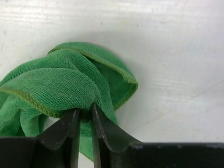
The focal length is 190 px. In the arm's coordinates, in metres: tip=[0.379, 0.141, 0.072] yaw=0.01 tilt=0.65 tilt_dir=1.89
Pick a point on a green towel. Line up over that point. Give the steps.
Green towel: at (59, 86)
Going straight down, the gripper lands at: (85, 107)
Offset right in the picture ~ -0.017 m
Offset up in the picture ~ 0.019 m
Picture right, in the arm's axes = (cos(yaw), sin(yaw)) = (cos(0.01), sin(0.01)) = (1.000, 0.010)
Picture up, in the arm's axes = (-sin(yaw), cos(yaw)) = (-0.010, 1.000)
Move = offset right * picture right + offset up * picture up = -0.017 * (1.000, 0.010) + 0.019 * (-0.010, 1.000) = (-0.017, 0.019) m
Target = tip + move = (0.379, 0.141) + (-0.017, 0.019) = (0.362, 0.160) m
Distance to move = sqrt((-0.017)**2 + 0.019**2) = 0.025 m
Lined up before moving (within 0.02 m)? 0.025 >= 0.02, so no
